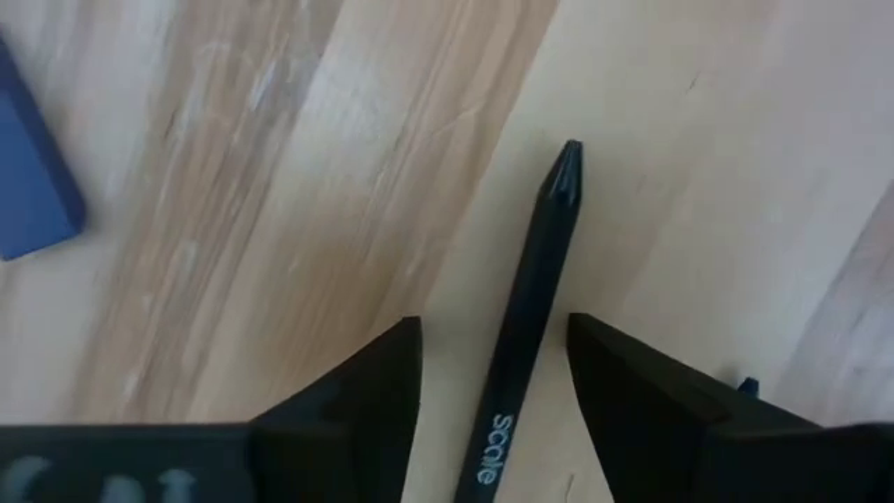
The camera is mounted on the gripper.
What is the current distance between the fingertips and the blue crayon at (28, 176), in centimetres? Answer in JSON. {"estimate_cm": 11.3}
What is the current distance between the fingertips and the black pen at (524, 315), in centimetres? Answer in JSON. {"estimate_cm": 1.0}
